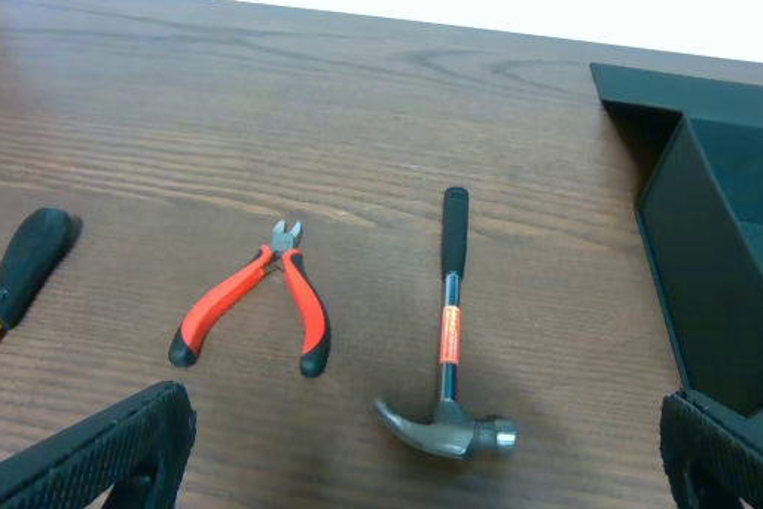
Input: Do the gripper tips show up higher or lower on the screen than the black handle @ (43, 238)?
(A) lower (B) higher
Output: A
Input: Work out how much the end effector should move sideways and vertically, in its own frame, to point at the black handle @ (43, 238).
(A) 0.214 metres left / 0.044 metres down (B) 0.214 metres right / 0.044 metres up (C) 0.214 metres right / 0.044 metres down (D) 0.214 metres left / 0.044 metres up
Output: A
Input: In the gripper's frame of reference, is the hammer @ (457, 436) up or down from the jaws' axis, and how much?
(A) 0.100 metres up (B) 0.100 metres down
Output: B
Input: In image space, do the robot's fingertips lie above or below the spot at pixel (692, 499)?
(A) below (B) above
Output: B
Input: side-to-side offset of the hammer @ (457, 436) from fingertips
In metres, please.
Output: 0.013 metres right.
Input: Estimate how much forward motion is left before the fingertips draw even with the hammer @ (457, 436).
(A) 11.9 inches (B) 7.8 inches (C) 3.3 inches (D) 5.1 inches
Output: C
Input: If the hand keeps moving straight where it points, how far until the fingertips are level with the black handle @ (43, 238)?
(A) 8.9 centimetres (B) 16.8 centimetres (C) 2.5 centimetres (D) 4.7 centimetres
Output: B
